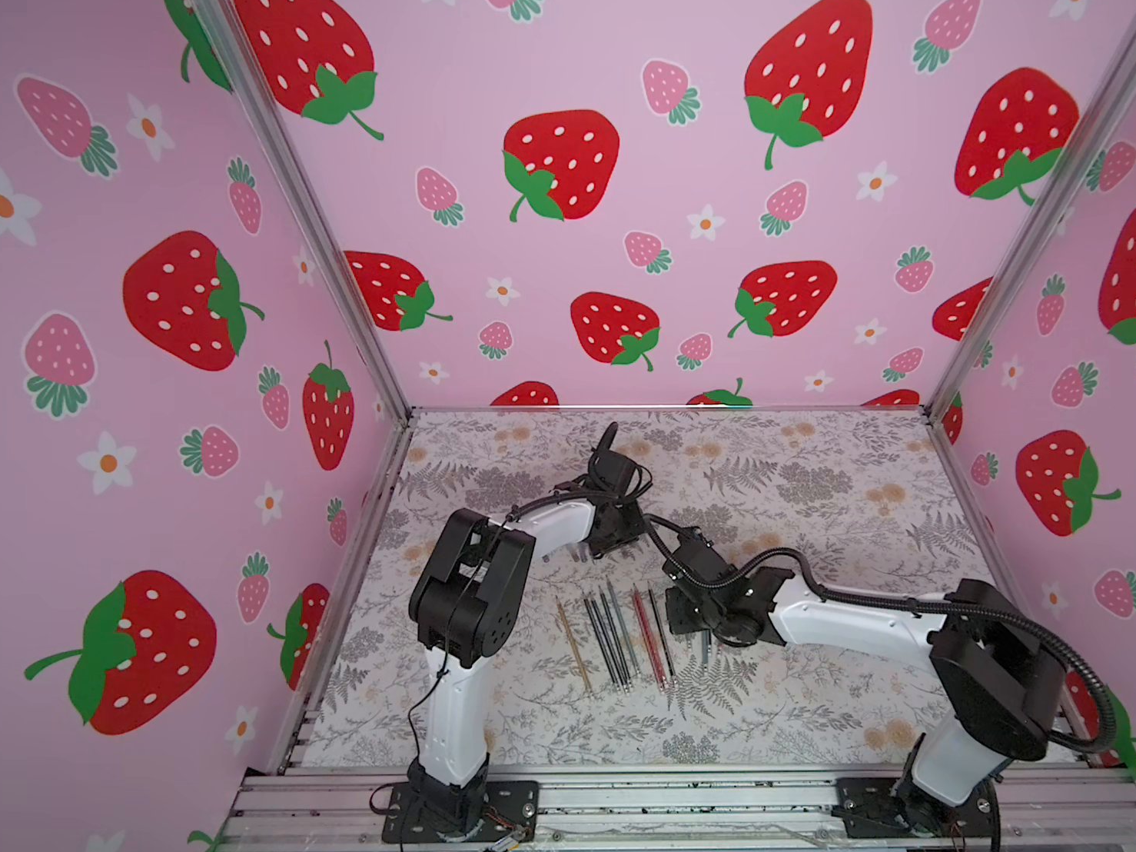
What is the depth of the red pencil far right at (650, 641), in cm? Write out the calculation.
Physical span: about 17.6 cm
Endpoints: (635, 588), (665, 694)
Span in pixels = sqrt((665 - 635)^2 + (694 - 588)^2) = 110 px
Focal length: about 560 px
Distance = focal length * physical span / span in pixels = 560 * 17.6 / 110 = 89.6 cm
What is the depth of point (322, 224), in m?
0.923
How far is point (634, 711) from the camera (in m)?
0.840
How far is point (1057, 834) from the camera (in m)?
0.742
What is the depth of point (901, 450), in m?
1.173
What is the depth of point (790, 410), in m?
1.243
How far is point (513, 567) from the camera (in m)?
0.546
